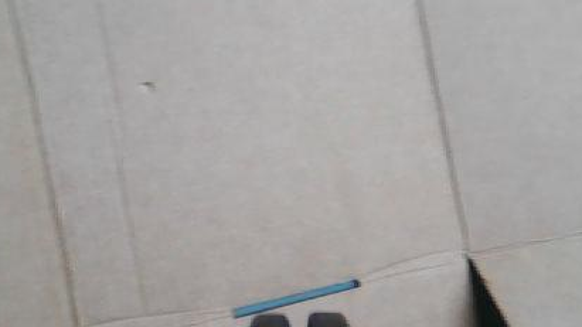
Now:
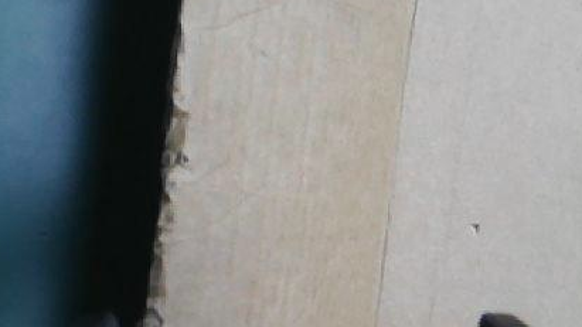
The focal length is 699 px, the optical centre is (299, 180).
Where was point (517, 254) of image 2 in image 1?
[211, 101]
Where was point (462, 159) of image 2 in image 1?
[108, 26]
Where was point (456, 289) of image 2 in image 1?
[145, 144]
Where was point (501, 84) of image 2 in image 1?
out of view
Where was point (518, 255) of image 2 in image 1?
[213, 102]
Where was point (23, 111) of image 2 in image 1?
out of view
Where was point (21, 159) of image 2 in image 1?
out of view
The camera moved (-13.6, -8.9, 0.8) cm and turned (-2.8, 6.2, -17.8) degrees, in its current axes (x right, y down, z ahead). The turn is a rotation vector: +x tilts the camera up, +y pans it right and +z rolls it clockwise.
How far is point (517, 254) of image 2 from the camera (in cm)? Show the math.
In image 1: (211, 101)
Lens distortion: small
Without the rotation = (211, 101) rotated by (2.8, -6.2, 17.8) degrees = (168, 29)
Shift in x = 168 - 517 = -349 px
Pixels from centre = 168 - 299 = -131 px
Depth = (focal length × move right - pixels from centre × move ahead) / shift = (699 × (-13.6) - (-131) × 0.8) / (-349) = (-9506.4 - (-104.8)) / (-349) = -9401.6 / (-349) = 26.9 cm
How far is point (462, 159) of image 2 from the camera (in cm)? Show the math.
In image 1: (108, 26)
Lens distortion: small
Without the rotation = (108, 26) rotated by (2.8, -6.2, 17.8) degrees = (87, -81)
Shift in x = 87 - 462 = -375 px
Pixels from centre = 87 - 299 = -212 px
Depth = (focal length × move right - pixels from centre × move ahead) / shift = (699 × (-13.6) - (-212) × 0.8) / (-375) = (-9506.4 - (-169.6)) / (-375) = -9336.8 / (-375) = 24.9 cm
